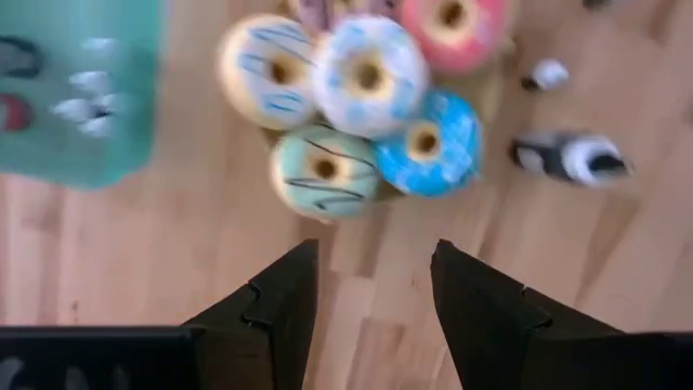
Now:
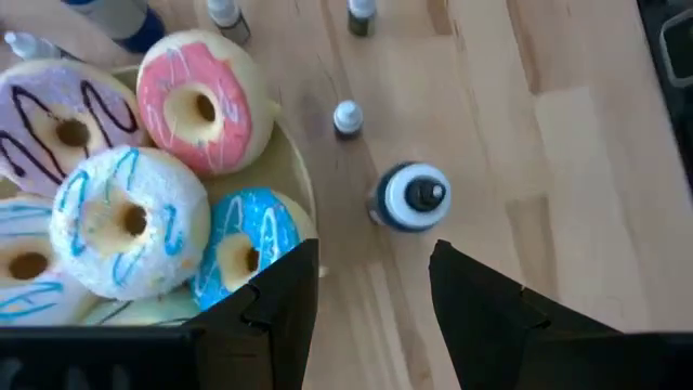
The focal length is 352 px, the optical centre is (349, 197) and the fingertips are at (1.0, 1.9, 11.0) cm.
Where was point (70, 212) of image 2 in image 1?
[339, 53]
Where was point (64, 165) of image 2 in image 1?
[330, 10]
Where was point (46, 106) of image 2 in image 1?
out of view
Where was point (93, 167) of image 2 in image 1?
[368, 26]
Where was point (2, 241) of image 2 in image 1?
[273, 48]
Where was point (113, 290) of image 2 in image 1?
[342, 121]
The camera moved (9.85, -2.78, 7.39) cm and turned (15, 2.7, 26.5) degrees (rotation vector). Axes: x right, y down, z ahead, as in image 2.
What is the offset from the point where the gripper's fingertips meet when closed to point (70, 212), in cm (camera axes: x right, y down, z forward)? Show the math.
Same point in image 1: (339, 53)
Lens distortion: small
With the camera's turn undone = (339, 53) rotated by (-15, -2.7, -26.5) degrees = (285, 170)
Shift in x = 285 - 70 = 215 px
Pixels from centre = 285 - 349 = -64 px
Depth = (focal length * move right - pixels from centre * move ahead) / shift = (352 * 9.85 - (-64) * 7.39) / 215 = (3467.2 - (-472.96)) / 215 = 3940.16 / 215 = 18.3 cm
Right of the camera ≈ -14.7 cm
Down from the camera ≈ 0.8 cm
From the fingertips = (right, down, depth) - fingertips = (-14.7, 0.8, 18.3) - (1.0, 1.9, 11.0) = (-15.7, -1.1, 7.3) cm
Would closing now pinch that exact spot? no
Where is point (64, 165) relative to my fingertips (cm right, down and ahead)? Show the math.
Same point in image 1: (330, 10)
Lens distortion: small
With the camera's turn undone = (330, 10) rotated by (-15, -2.7, -26.5) degrees = (261, 141)
Shift in x = 261 - 64 = 197 px
Pixels from centre = 261 - 349 = -88 px
Depth = (focal length * move right - pixels from centre * move ahead) / shift = (352 * 9.85 - (-88) * 7.39) / 197 = (3467.2 - (-650.32)) / 197 = 4117.52 / 197 = 20.9 cm
Right of the camera ≈ -17.2 cm
Down from the camera ≈ -2.0 cm
From the fingertips = (right, down, depth) - fingertips = (-17.2, -2.0, 20.9) - (1.0, 1.9, 11.0) = (-18.2, -3.9, 9.9) cm
Would closing now pinch that exact spot? no
